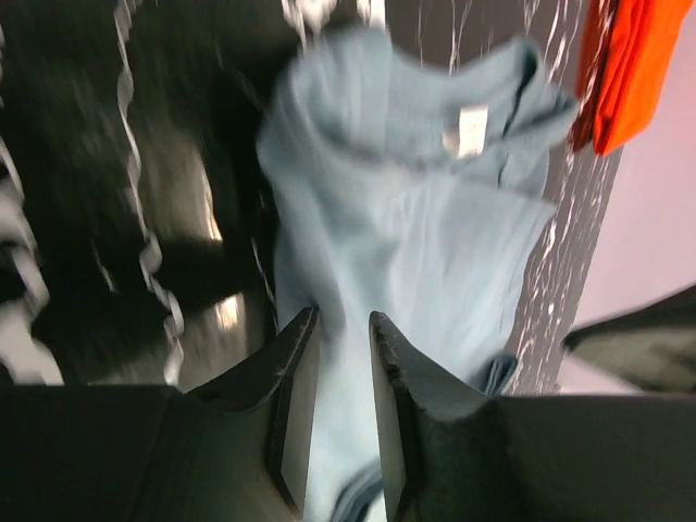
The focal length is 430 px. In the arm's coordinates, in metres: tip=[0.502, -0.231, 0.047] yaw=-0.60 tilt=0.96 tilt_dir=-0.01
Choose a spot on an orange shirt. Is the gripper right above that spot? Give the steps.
Orange shirt: pixel (632, 65)
Spot straight below the gripper: (304, 302)
Offset right in the picture ≈ 0.409 m
Offset up in the picture ≈ 0.102 m
Picture right, in the arm's axes = (cos(yaw), sin(yaw)) = (cos(-0.60), sin(-0.60)) = (0.825, -0.565)
Picture up, in the arm's axes = (-sin(yaw), cos(yaw)) = (0.565, 0.825)
Move = offset right × picture right + offset up × picture up = 0.409 × (0.825, -0.565) + 0.102 × (0.565, 0.825) = (0.395, -0.147) m
Target = tip + move = (0.502, -0.231) + (0.395, -0.147) = (0.897, -0.378) m
Length of the move = √(0.395² + (-0.147)²) = 0.421 m
Lined up (within 0.02 m)? 0.421 ≥ 0.02, so no
